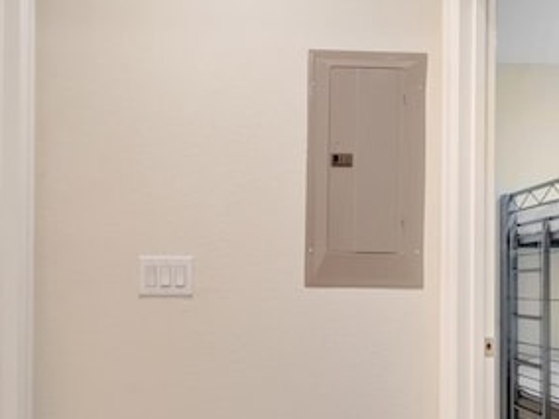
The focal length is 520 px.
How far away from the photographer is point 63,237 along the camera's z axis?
5.07ft

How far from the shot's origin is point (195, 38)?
1.67 meters

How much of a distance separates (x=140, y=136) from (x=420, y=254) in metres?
0.93

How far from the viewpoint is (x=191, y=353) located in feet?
5.08

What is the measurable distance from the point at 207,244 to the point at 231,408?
0.51m

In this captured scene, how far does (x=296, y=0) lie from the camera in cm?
172

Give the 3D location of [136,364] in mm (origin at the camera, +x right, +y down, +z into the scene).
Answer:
(-439, 479, 1524)

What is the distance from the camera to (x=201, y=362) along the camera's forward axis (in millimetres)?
1549

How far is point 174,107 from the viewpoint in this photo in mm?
1636

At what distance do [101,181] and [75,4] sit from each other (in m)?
0.54

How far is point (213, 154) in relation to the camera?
5.36ft

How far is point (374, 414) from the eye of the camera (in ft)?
5.18

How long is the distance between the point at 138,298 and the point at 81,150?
0.48 m

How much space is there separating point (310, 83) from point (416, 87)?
0.33 m

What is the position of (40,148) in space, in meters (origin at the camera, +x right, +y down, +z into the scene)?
(-0.73, -0.18, 1.57)

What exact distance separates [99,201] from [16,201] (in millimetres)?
233

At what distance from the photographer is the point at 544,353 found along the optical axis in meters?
3.14

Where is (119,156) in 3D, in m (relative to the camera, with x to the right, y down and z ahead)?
(-0.49, -0.15, 1.60)

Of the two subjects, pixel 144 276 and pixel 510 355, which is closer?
pixel 144 276
